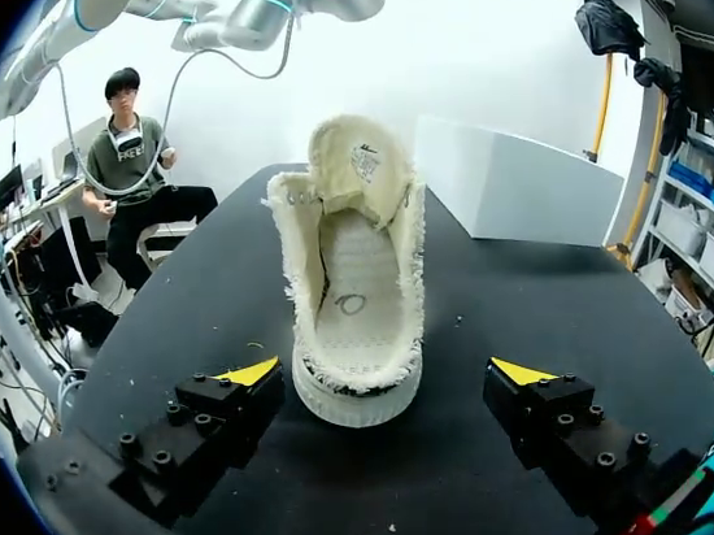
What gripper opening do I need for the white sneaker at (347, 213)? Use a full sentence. The real-world width of the white sneaker at (347, 213) is close to 7.7 centimeters.
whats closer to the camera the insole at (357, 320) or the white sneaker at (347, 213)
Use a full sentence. Between the insole at (357, 320) and the white sneaker at (347, 213), the one more in the foreground is the insole.
